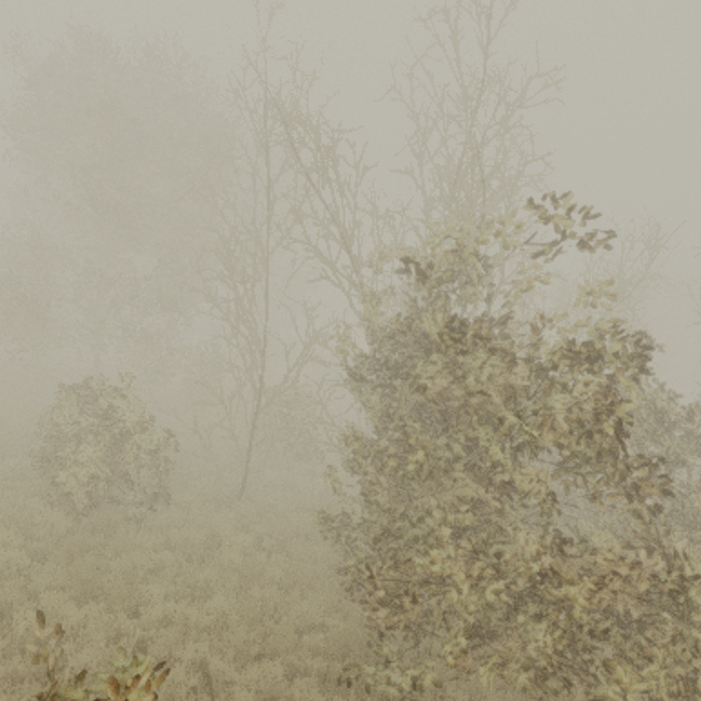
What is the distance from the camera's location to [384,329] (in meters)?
9.75

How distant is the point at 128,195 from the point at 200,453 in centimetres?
974

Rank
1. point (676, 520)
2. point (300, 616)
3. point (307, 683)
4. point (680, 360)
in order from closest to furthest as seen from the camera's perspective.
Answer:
1. point (307, 683)
2. point (300, 616)
3. point (676, 520)
4. point (680, 360)

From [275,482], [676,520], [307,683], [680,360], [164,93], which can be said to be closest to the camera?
[307,683]

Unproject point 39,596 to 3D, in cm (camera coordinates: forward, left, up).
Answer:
(814, 453, -357)

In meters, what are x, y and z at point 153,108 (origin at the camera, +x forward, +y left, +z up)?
(23.46, 8.07, 9.86)

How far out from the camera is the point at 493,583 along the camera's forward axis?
640 centimetres

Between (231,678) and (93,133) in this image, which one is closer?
(231,678)

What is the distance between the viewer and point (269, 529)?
41.3ft

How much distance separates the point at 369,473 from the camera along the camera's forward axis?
830 cm

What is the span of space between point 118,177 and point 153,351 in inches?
271

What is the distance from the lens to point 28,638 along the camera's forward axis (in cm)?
725

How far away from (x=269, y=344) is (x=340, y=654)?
108 feet

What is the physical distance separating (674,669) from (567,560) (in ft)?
4.60

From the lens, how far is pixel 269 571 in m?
10.5

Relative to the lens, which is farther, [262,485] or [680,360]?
[680,360]

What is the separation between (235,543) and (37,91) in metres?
20.1

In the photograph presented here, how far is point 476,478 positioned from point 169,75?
2213 centimetres

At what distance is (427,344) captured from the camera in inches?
301

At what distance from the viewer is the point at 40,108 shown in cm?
2128

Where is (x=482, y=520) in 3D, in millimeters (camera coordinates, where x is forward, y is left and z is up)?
(8297, -1846, -2412)

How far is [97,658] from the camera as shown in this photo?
6.82 meters

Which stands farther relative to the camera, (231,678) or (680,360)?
(680,360)
